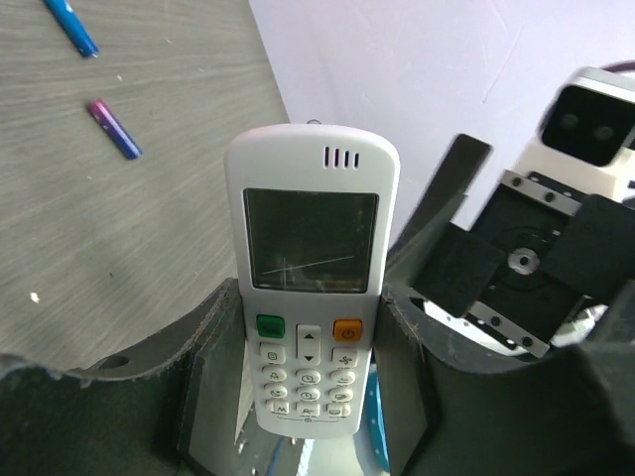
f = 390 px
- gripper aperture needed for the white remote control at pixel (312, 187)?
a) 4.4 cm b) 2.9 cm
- a)
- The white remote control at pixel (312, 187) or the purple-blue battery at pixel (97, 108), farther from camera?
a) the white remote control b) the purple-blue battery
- b)
